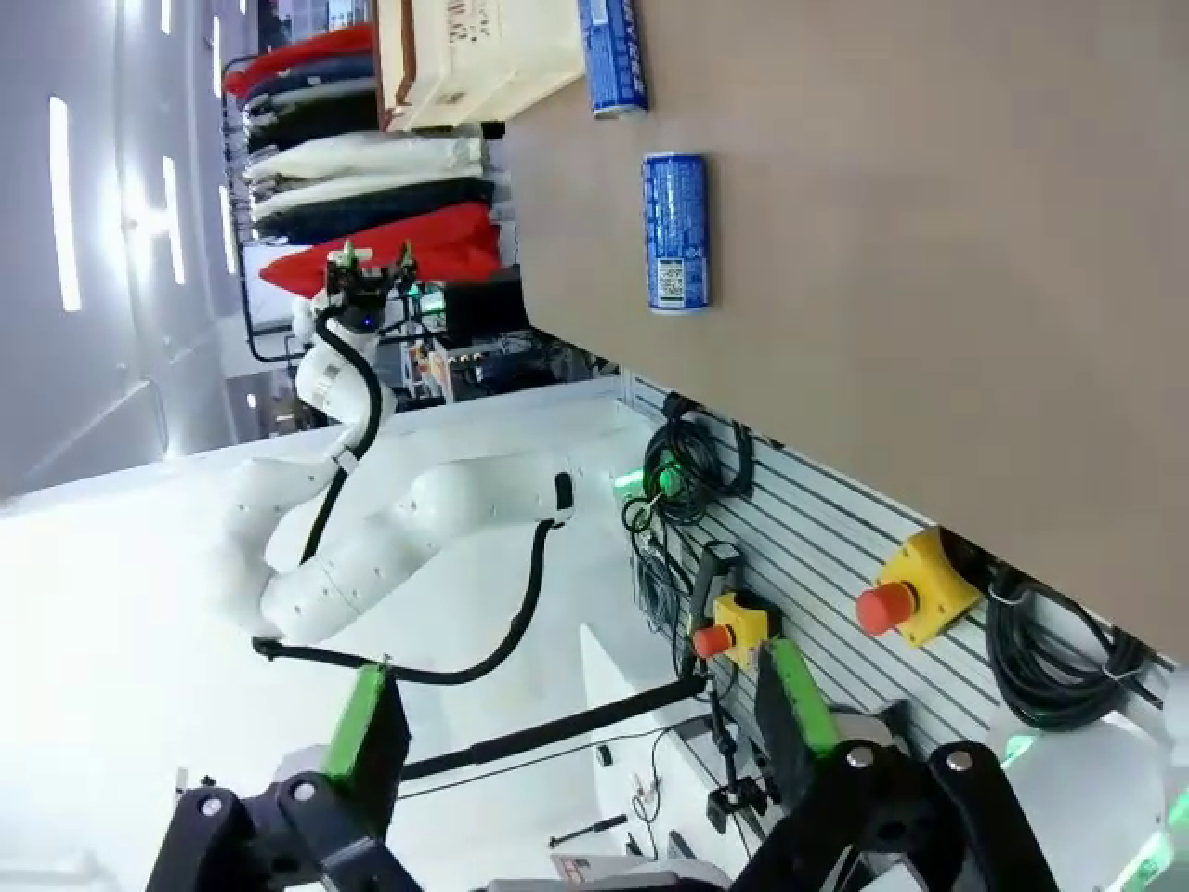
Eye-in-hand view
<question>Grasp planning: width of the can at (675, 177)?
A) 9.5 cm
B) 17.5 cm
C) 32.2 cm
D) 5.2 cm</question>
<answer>D)</answer>
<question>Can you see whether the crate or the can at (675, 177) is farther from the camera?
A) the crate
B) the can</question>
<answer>A)</answer>
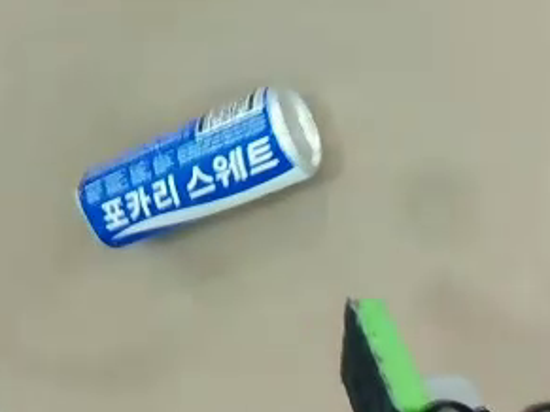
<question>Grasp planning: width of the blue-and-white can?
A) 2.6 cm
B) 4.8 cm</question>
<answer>B)</answer>
